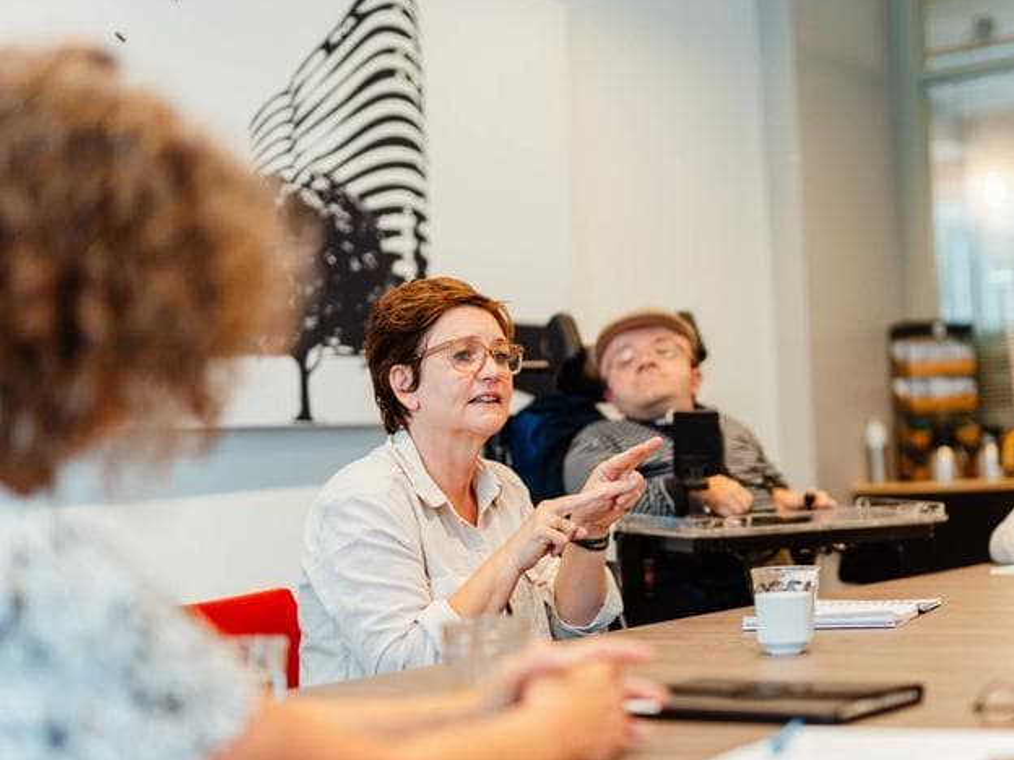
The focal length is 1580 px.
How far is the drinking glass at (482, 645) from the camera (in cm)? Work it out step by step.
Edge pixels: (442, 639), (533, 639)
Physical size: about 9.7 cm
Size in the image = 533 - 442 = 91 px
Depth = focal length * physical size / size in the image = 1580 * 9.7 / 91 = 168.4 cm
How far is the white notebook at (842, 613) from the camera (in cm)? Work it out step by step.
Edge pixels: (745, 616), (930, 611)
Physical size: about 28.6 cm
Size in the image = sqrt((930 - 745)^2 + (616 - 611)^2) = 185 px
Depth = focal length * physical size / size in the image = 1580 * 28.6 / 185 = 244.3 cm
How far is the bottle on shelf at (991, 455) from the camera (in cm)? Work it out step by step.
Edge pixels: (985, 430), (991, 481)
Physical size: about 21.2 cm
Size in the image = sqrt((991 - 985)^2 + (481 - 430)^2) = 51 px
Depth = focal length * physical size / size in the image = 1580 * 21.2 / 51 = 656.8 cm
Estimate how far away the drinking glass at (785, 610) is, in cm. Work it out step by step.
Edge pixels: (785, 566), (785, 655)
Physical size: about 11.9 cm
Size in the image = 655 - 566 = 89 px
Depth = focal length * physical size / size in the image = 1580 * 11.9 / 89 = 211.3 cm
